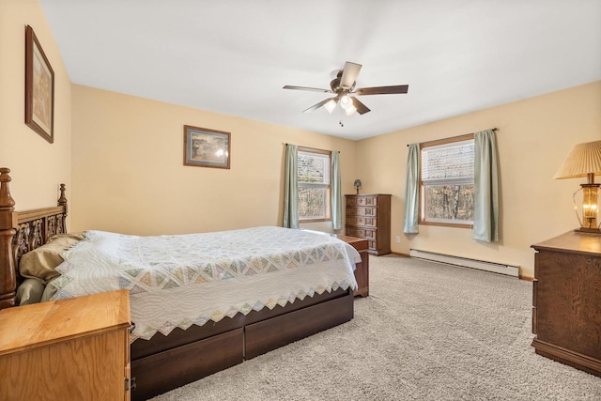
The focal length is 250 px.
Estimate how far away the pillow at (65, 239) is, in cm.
183.3
